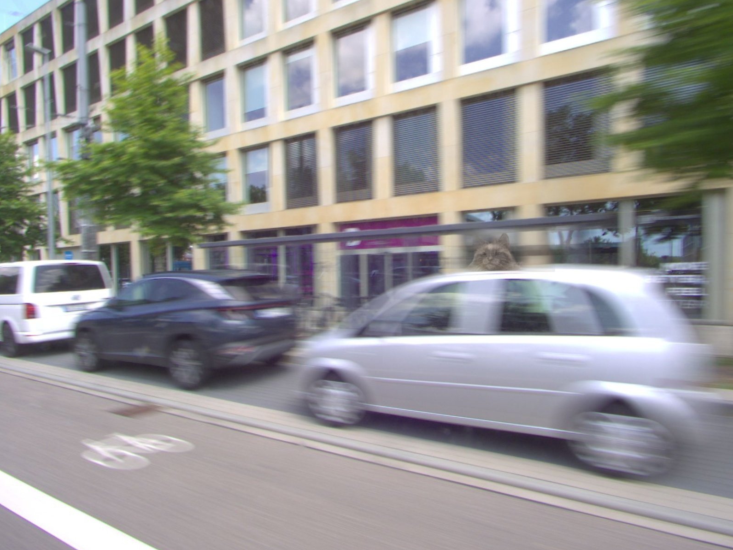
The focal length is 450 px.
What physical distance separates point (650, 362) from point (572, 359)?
53 cm

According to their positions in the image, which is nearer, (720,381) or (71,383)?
(720,381)

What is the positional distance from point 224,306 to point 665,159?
649cm

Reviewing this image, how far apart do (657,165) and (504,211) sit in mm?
8738

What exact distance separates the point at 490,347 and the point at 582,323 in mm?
749

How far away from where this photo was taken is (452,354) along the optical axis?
4004mm

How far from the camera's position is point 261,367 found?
7830 mm

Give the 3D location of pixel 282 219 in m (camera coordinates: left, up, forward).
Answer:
(3.68, 2.34, 19.90)

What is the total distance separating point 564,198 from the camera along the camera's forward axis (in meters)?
13.8

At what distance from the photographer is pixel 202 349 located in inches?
245

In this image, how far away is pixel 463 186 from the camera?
626 inches

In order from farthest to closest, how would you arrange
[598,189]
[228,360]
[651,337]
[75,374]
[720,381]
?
[598,189]
[75,374]
[720,381]
[228,360]
[651,337]

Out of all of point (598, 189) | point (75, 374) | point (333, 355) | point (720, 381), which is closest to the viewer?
point (333, 355)

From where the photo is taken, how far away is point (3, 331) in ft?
31.5

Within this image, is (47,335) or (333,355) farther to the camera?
(47,335)

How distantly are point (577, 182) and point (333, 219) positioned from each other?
29.8 ft

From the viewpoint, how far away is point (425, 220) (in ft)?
54.7

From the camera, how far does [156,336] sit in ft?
22.2

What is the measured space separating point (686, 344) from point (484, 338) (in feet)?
4.79

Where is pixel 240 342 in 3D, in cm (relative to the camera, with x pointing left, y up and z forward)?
(172, -89, 619)

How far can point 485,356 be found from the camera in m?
3.86

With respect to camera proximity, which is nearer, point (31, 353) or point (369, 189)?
point (31, 353)

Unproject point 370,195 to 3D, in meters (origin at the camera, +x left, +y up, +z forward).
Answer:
(-0.14, 3.02, 17.94)
